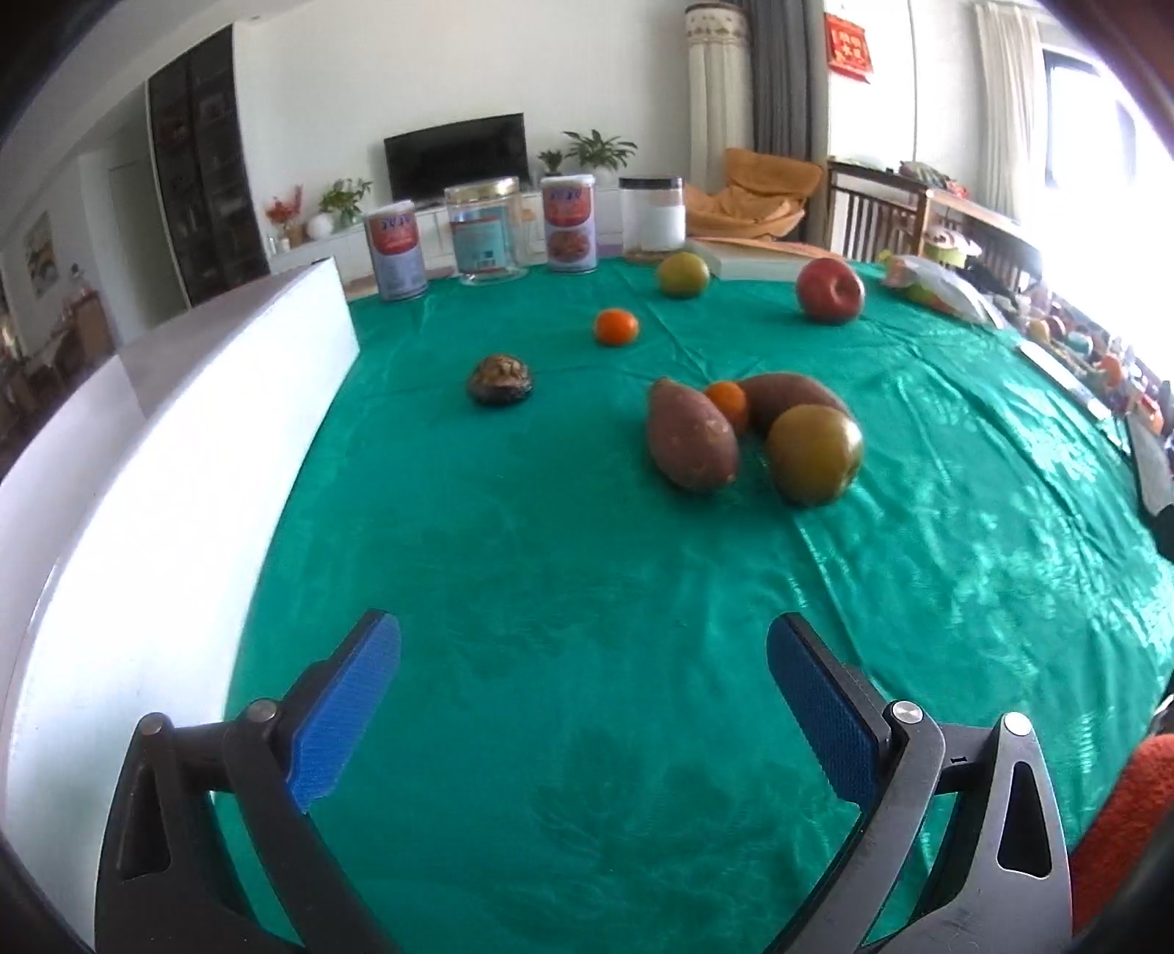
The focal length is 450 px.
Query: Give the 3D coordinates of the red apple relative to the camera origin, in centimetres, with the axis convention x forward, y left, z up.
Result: (34.3, -22.9, 17.9)
